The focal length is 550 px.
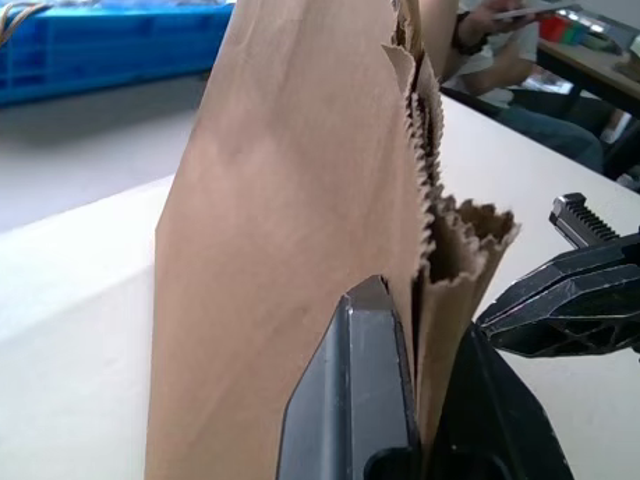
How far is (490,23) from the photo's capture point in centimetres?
99.6

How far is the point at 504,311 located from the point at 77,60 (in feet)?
1.000

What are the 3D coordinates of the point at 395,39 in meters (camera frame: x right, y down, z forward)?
(0.013, -0.035, 0.096)

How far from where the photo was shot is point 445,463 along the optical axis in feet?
0.196

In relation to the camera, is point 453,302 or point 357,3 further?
point 357,3

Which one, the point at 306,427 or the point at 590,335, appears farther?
the point at 590,335

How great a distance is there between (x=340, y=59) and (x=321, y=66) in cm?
1.1

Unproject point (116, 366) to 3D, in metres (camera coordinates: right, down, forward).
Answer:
(-0.075, 0.047, 0.203)

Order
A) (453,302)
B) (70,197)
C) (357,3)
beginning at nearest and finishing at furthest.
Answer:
(453,302), (357,3), (70,197)

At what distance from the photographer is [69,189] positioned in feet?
0.937

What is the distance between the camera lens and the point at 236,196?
0.543 feet

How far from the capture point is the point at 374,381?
6.4 centimetres

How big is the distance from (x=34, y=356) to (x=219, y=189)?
9.0cm

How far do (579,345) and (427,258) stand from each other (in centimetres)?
10.7

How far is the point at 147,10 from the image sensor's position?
15.05 inches

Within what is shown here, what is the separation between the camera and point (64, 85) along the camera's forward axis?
0.345 metres

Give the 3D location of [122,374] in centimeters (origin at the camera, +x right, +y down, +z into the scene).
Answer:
(-7.2, 4.9, 20.1)

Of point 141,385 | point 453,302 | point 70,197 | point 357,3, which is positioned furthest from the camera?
point 70,197

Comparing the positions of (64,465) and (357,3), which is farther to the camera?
(64,465)

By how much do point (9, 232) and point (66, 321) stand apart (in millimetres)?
62

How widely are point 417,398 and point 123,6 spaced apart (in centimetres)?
38.9

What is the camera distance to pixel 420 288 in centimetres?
6.8

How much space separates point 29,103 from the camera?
1.103 feet
